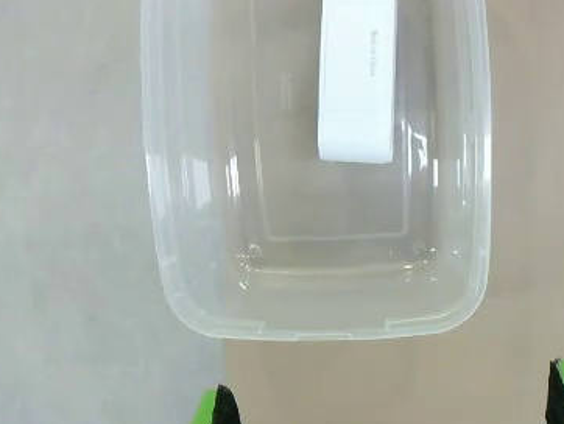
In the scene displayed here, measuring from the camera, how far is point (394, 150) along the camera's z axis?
1.392ft

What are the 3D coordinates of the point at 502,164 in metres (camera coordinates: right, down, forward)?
(0.168, -0.037, 0.410)

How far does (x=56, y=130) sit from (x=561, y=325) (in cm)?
131.5

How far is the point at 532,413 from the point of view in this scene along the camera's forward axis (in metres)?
0.428

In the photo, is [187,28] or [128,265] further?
[128,265]

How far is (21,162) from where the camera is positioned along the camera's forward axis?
1.433 metres

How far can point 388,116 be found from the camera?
352mm

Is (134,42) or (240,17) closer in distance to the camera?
(240,17)

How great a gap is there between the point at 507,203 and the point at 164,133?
0.851 feet

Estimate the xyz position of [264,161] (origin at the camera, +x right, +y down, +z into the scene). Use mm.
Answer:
(-15, -40, 444)

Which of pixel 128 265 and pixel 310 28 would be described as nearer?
pixel 310 28

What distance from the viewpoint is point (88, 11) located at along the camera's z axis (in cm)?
134.0

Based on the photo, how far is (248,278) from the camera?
0.450m

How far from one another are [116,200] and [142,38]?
3.569 ft

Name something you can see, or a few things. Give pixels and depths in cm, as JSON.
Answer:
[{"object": "bin", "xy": [318, 320], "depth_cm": 36.3}, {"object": "clock", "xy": [359, 63], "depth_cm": 35.1}]

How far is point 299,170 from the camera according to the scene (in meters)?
0.440

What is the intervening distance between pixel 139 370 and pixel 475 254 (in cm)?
127.5

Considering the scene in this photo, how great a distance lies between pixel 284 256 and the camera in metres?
0.451
